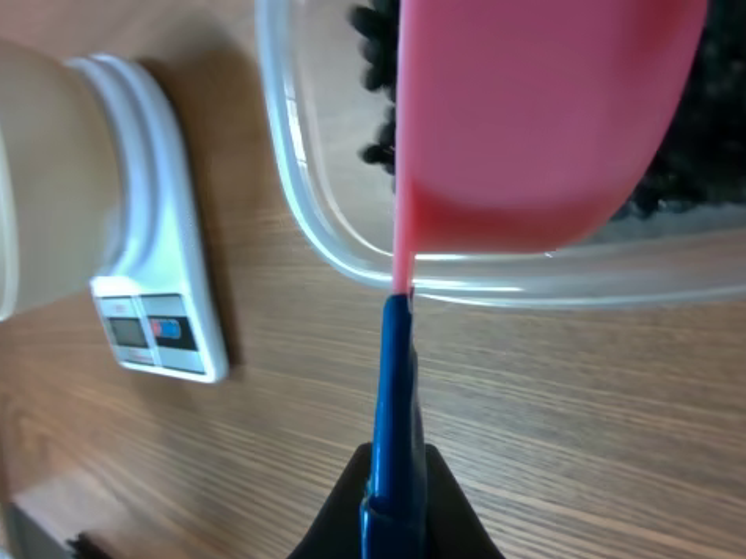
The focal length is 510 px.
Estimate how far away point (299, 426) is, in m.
0.30
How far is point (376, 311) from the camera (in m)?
0.24
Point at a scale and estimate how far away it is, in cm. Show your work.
Pixel: (151, 284)
Edge pixels: (104, 55), (169, 376)
Span in pixels = sqrt((169 - 104)**2 + (376 - 55)**2) = 328 px
Real span ~ 21.5 cm
Depth = focal length * real span / span in pixels = 510 * 21.5 / 328 = 33.4 cm
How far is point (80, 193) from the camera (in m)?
0.27
